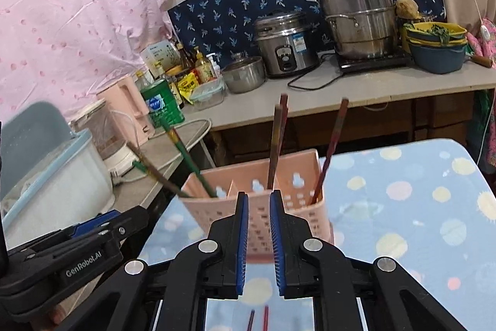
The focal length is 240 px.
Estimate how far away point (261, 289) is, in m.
0.295
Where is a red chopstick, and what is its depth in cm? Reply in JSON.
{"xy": [266, 314], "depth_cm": 25.8}
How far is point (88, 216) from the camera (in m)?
0.414
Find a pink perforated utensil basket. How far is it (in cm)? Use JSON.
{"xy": [298, 171], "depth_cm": 31.6}
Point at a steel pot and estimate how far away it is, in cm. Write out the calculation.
Pixel: (244, 75)
Edges: (225, 83), (264, 68)
Span in the image = sqrt((264 - 225)^2 + (83 - 68)^2) = 42 px
Physical span ≈ 17.3 cm
Distance = focal length * physical span / span in the image = 240 * 17.3 / 42 = 98.9 cm
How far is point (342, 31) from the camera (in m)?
0.736
